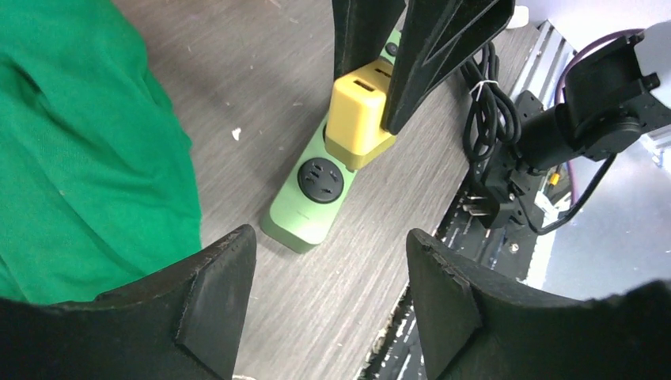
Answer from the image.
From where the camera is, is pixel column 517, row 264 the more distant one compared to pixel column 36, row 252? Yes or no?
Yes
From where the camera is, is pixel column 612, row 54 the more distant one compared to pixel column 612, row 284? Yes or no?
No
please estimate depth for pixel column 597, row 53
0.312 m
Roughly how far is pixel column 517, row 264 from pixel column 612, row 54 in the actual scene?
0.213 m
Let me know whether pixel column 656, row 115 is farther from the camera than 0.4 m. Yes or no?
No
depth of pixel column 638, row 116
0.291 m
